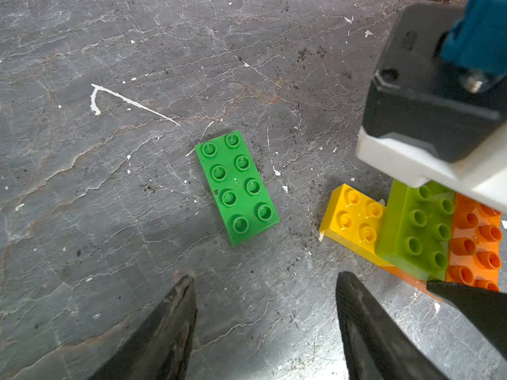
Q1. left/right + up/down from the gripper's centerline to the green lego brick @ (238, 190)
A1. Before approaching the green lego brick @ (238, 190), the arm must first move 1.8 cm left and 0.2 cm up.

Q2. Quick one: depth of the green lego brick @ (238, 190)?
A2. Looking through the camera, the green lego brick @ (238, 190) is about 15.1 cm away.

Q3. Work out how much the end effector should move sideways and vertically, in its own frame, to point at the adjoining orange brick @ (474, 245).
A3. The alignment correction needed for the adjoining orange brick @ (474, 245) in gripper coordinates is 12.6 cm right and 2.5 cm down.

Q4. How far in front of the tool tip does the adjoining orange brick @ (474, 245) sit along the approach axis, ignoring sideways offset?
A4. Measured along the approach axis, the fingertips are short of the adjoining orange brick @ (474, 245) by 4.6 cm.

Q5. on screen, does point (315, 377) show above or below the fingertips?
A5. Point (315, 377) appears below the fingertips in the image.

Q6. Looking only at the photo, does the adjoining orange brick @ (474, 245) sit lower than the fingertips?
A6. No.

